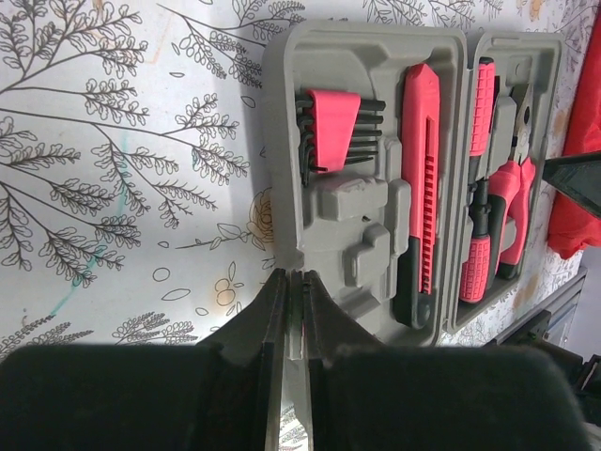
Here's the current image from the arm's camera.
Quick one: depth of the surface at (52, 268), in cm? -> 11.4
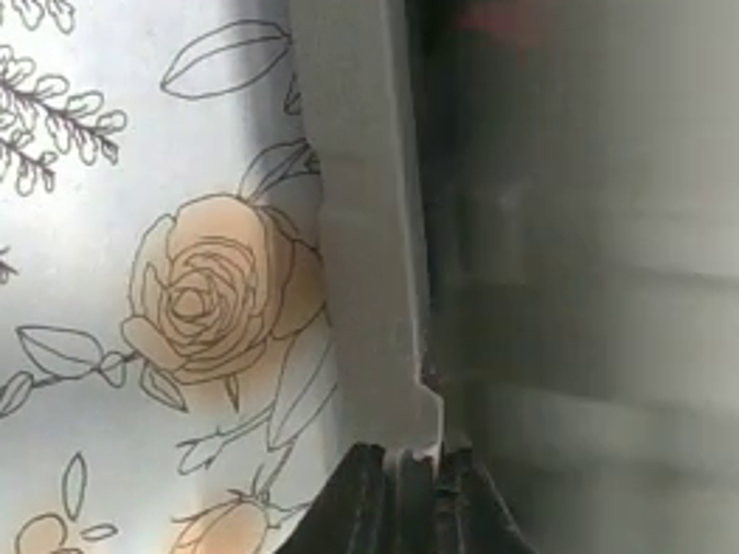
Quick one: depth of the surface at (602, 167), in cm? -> 13.1
